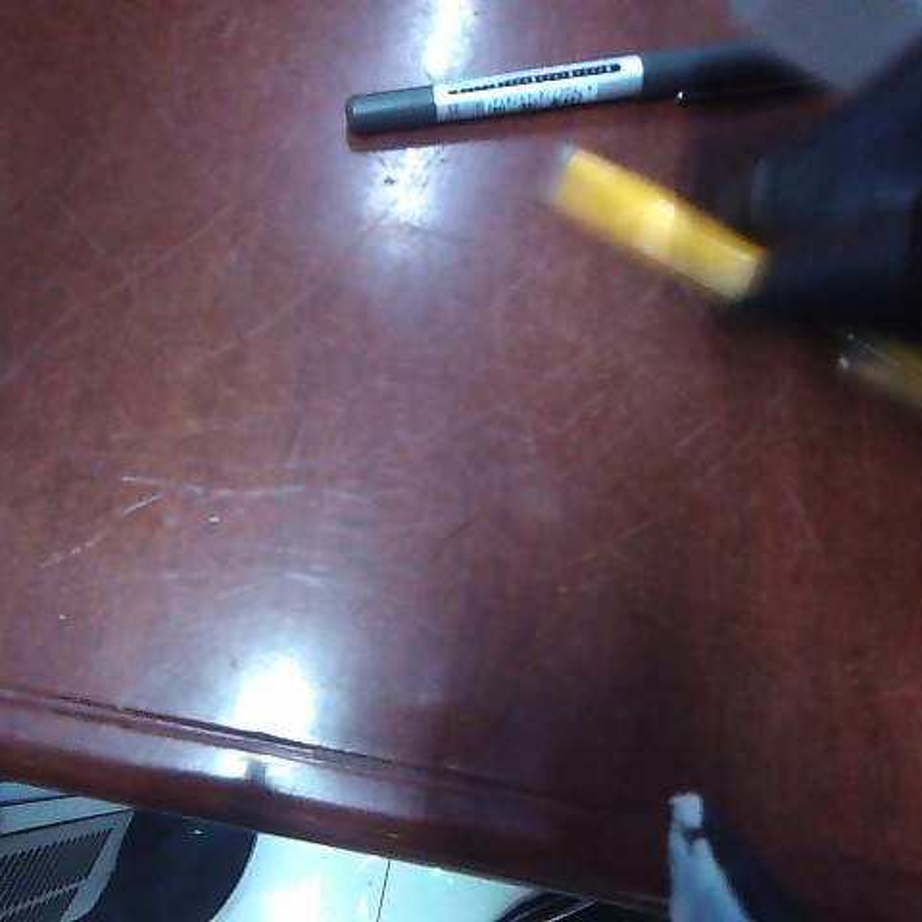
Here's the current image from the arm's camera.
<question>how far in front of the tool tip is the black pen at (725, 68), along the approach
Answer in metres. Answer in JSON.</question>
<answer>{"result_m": 0.188}</answer>
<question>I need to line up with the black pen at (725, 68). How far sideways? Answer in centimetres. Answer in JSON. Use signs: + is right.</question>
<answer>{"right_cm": 8.9}</answer>
